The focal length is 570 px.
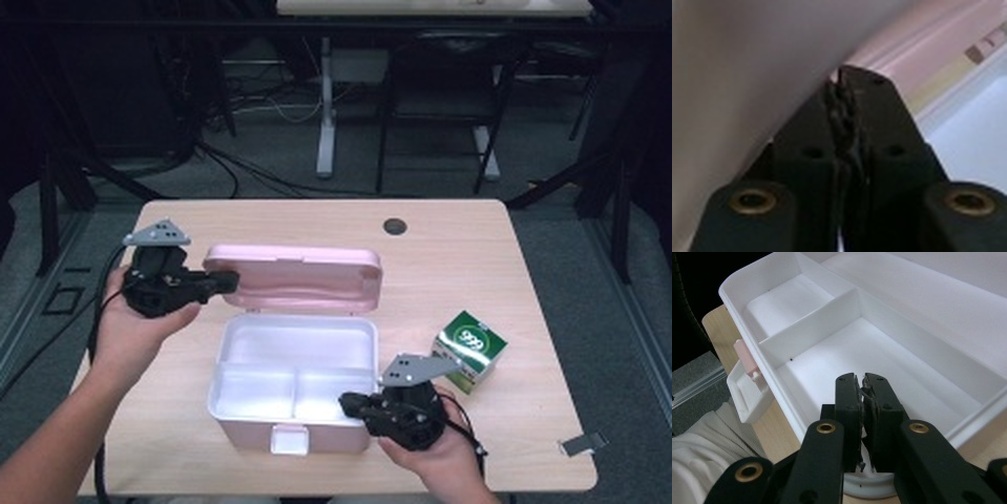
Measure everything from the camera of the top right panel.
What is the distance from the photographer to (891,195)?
0.08 meters

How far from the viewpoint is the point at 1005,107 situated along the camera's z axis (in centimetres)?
28.1

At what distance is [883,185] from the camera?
0.262 feet

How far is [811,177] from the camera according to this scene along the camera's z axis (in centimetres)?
8.2
